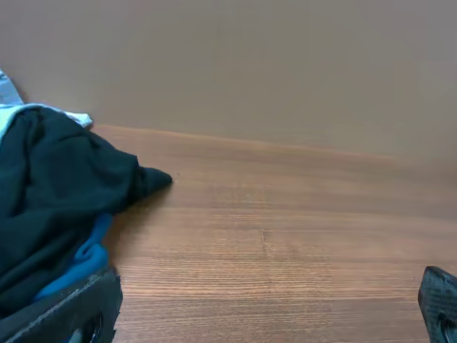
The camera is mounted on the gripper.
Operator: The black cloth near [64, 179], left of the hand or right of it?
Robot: left
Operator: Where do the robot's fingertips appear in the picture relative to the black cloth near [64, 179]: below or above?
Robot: Below
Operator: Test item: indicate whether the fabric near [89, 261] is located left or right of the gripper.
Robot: left
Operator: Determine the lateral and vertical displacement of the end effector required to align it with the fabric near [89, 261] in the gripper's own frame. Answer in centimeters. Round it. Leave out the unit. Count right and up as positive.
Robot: -16, -11
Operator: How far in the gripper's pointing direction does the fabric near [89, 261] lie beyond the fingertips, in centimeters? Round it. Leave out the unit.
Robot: 13
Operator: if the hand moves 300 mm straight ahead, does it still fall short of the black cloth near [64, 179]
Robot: No
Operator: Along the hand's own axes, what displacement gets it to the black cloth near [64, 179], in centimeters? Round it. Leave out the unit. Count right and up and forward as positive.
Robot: -20, -7, 19
